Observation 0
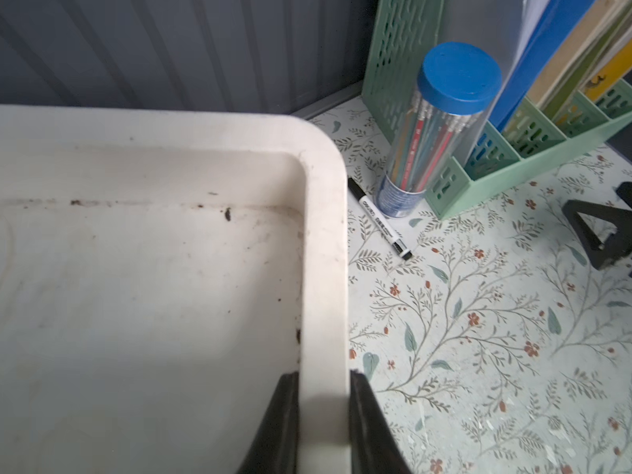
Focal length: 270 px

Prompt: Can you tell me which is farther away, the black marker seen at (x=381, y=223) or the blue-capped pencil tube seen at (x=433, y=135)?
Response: The black marker

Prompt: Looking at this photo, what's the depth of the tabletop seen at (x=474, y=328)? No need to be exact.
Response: 34 cm

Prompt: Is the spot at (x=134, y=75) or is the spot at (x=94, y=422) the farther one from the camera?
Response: The spot at (x=134, y=75)

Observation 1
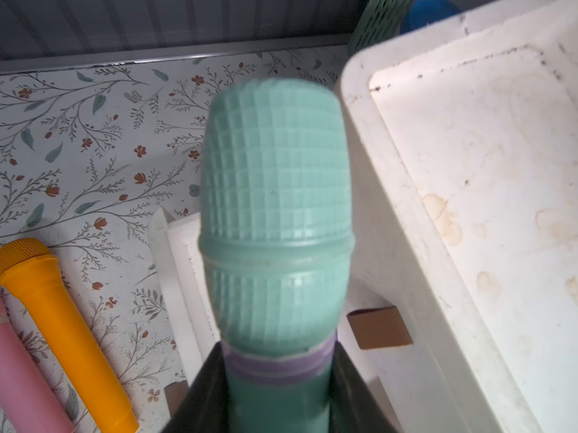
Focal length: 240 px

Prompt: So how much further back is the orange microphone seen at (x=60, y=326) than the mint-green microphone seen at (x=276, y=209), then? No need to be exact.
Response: 18 cm

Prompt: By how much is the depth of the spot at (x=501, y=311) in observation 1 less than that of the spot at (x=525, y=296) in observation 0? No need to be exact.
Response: 23 cm

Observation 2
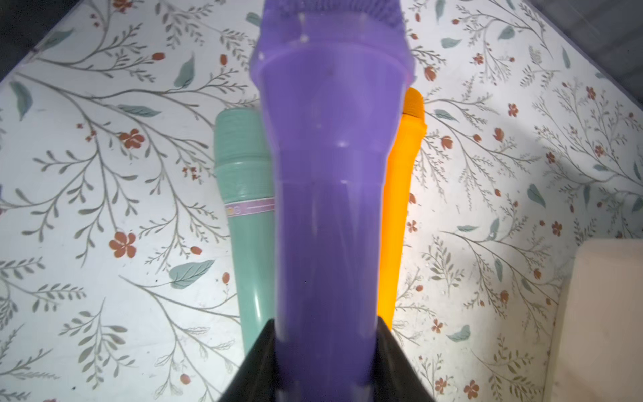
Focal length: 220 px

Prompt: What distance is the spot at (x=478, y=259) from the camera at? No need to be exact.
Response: 24 cm

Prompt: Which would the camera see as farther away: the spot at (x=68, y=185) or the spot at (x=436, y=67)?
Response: The spot at (x=436, y=67)

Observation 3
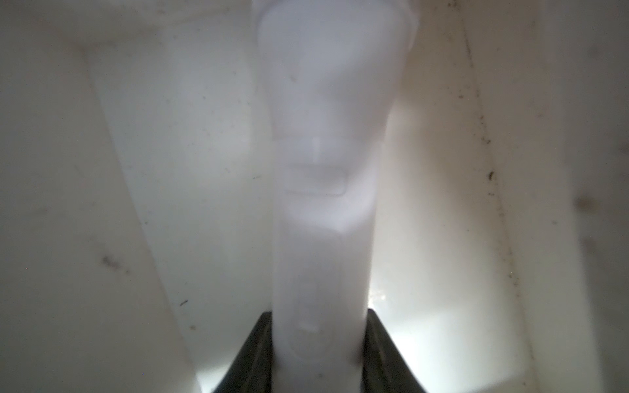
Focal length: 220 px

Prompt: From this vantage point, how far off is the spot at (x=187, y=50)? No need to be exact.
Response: 9 cm

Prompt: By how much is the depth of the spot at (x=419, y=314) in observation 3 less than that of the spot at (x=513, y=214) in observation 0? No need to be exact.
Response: 30 cm

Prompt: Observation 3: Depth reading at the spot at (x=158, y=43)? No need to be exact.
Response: 9 cm

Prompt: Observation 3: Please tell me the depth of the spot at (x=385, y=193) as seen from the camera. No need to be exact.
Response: 10 cm

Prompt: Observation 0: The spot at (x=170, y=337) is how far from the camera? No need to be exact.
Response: 11 cm

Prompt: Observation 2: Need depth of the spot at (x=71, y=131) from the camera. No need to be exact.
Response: 17 cm

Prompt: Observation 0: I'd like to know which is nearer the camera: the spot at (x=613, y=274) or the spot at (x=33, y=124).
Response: The spot at (x=33, y=124)

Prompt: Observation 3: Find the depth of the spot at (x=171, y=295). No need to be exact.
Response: 10 cm

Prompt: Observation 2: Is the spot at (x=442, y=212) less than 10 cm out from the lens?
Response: No

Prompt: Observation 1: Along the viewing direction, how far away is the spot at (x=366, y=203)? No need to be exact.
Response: 13 cm

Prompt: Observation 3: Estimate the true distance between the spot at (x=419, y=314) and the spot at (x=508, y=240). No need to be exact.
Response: 6 cm

